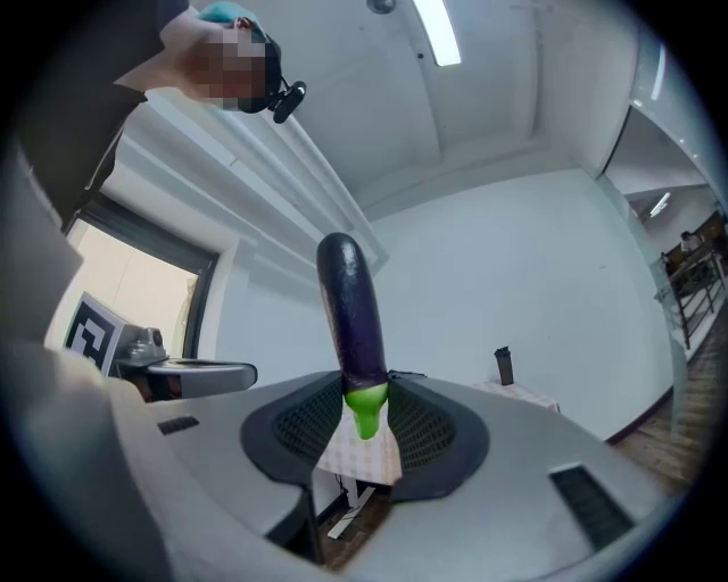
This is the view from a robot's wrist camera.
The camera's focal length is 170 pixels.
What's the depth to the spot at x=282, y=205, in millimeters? Around 1006 mm.
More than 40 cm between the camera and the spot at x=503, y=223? Yes.
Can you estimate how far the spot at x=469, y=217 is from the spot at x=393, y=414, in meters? Straight line: 1.549 m.
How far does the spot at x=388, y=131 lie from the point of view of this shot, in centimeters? Depth: 145.3 cm.
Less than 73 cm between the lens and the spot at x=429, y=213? No.
